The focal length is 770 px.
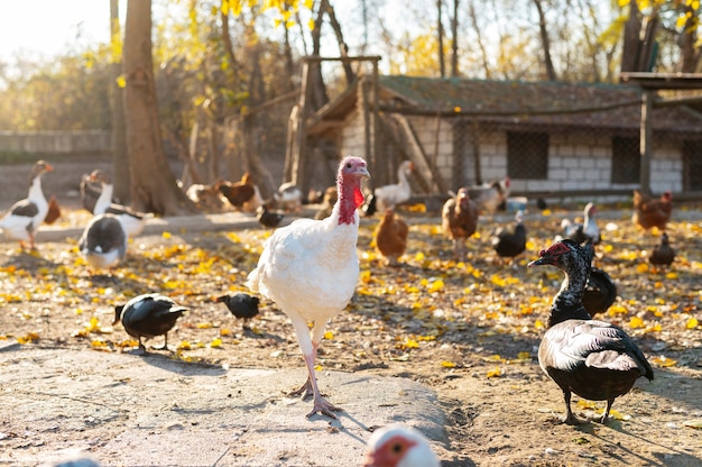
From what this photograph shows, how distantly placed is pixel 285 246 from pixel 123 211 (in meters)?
7.94

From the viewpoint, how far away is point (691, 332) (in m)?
7.39

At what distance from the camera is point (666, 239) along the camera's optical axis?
400 inches

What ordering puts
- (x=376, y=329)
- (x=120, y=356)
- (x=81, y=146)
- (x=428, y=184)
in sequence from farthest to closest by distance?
(x=81, y=146)
(x=428, y=184)
(x=376, y=329)
(x=120, y=356)

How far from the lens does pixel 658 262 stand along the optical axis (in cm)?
1016

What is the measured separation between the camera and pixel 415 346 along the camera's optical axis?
720cm

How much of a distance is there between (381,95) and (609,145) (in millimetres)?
6908

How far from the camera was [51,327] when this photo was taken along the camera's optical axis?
793 centimetres

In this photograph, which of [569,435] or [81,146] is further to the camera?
[81,146]

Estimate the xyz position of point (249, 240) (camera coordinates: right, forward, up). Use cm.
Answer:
(-179, 1346, -13)

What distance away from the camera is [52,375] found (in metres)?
5.89

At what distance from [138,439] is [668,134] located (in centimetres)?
2142

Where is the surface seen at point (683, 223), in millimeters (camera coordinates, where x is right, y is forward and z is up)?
(6308, 14516, 181)

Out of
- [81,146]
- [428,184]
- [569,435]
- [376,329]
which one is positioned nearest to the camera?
[569,435]

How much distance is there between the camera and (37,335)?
7410 mm

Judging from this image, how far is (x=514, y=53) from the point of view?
42.1 metres

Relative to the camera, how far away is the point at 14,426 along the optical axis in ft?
15.7

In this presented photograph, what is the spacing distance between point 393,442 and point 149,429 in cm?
248

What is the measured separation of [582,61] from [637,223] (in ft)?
99.5

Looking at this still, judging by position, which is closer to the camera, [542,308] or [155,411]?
[155,411]

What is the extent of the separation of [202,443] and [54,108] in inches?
1408

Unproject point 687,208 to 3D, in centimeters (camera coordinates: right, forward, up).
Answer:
(802, 1822, 60)

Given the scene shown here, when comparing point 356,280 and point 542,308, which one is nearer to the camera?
point 356,280
